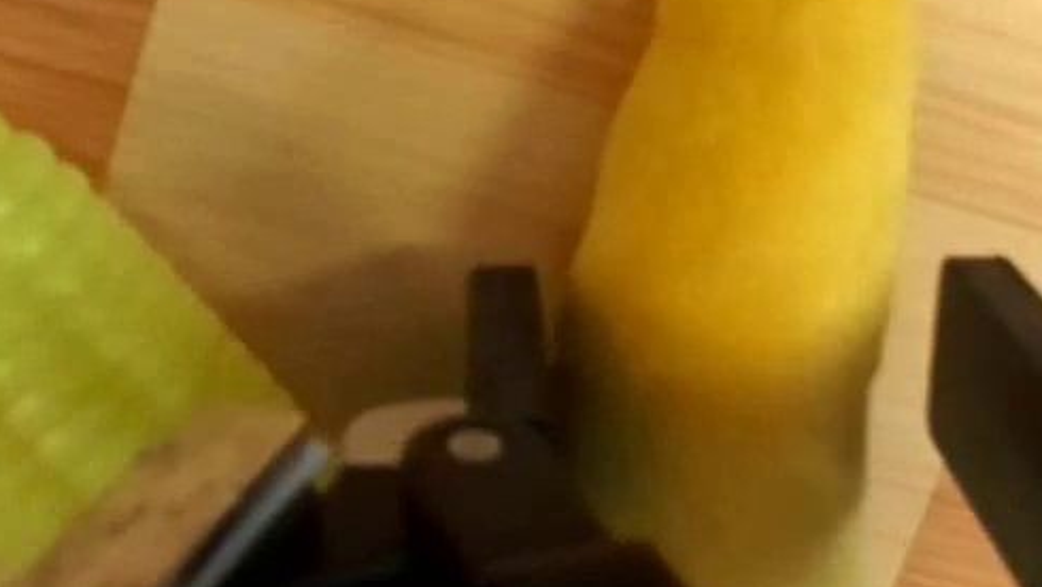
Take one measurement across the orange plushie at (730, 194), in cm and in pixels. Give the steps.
True size ≈ 3.2 cm
Endpoints: (594, 185), (905, 206)
Apparent size = sqrt((905 - 594)^2 + (206 - 185)^2) = 312 px
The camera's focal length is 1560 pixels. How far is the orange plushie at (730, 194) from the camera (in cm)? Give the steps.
Depth = focal length * true size / apparent size = 1560 * 3.2 / 312 = 16.0 cm
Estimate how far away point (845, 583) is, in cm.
16.3
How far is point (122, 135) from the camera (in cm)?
17.5
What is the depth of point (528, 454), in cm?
12.4
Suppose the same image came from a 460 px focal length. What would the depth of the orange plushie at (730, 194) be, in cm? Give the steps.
Depth = focal length * true size / apparent size = 460 * 3.2 / 312 = 4.7 cm
